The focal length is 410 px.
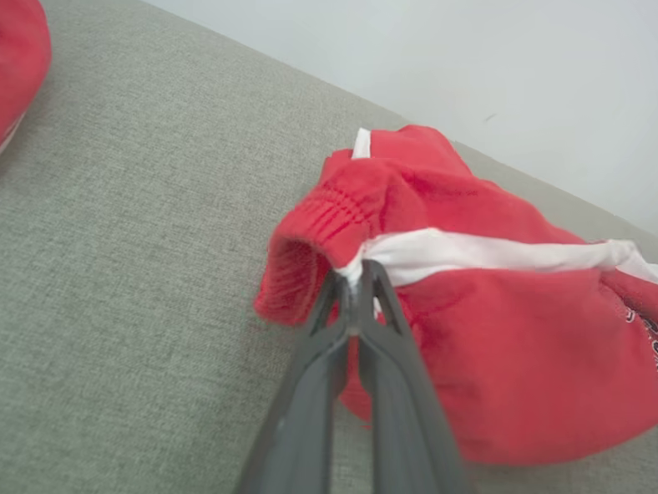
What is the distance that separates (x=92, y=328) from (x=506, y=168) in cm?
40.6

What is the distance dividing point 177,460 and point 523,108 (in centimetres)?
63.8

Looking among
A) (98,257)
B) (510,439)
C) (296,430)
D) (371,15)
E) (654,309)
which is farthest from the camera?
(371,15)

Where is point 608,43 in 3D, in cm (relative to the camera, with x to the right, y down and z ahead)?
(38.4, -28.0, 53.5)

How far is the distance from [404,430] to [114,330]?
0.121m

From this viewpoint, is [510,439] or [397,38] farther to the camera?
[397,38]

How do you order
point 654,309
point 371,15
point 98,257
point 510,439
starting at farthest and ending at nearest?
1. point 371,15
2. point 654,309
3. point 98,257
4. point 510,439

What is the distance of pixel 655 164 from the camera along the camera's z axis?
24.60 inches

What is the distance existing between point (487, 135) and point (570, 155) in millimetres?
143

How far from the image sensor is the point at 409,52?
22.14 inches

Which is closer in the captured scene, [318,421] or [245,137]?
[318,421]

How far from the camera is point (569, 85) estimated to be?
0.570 metres

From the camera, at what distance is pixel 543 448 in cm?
13.2

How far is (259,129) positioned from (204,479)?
203mm

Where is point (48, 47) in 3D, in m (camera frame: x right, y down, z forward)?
(-0.134, -0.096, 0.199)

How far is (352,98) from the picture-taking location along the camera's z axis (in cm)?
38.4

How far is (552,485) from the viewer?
165 mm

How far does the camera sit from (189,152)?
22.1 cm

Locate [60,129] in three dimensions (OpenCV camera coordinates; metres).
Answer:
(-0.128, -0.056, 0.200)

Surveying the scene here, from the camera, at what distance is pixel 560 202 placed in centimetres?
41.2

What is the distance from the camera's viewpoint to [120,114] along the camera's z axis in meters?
0.223

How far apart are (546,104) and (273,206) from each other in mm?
545

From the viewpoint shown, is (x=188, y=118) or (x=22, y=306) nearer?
(x=22, y=306)
